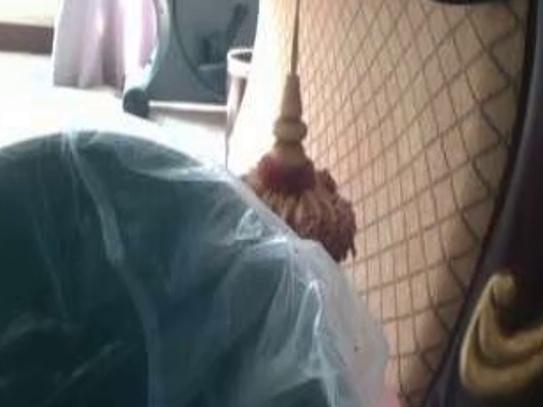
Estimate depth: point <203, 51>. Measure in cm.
210.8
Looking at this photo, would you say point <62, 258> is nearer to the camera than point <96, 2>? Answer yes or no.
Yes.
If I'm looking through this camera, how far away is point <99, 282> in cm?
22.7
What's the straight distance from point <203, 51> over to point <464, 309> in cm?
176.4
